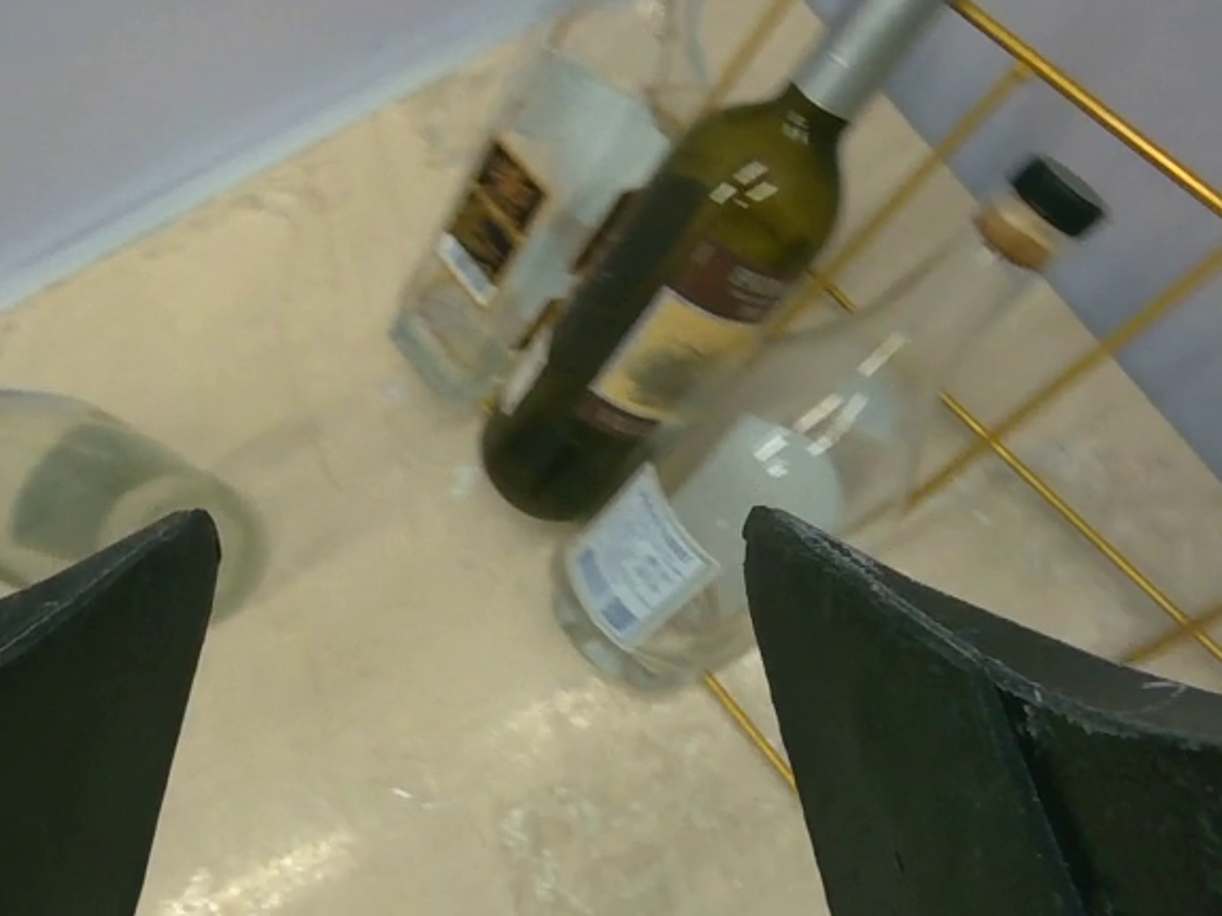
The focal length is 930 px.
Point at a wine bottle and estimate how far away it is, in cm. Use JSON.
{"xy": [719, 236], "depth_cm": 33.9}
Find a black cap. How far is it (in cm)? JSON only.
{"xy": [1063, 198], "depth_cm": 26.6}
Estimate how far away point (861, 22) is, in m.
0.30
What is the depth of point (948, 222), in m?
0.50
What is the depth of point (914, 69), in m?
0.54
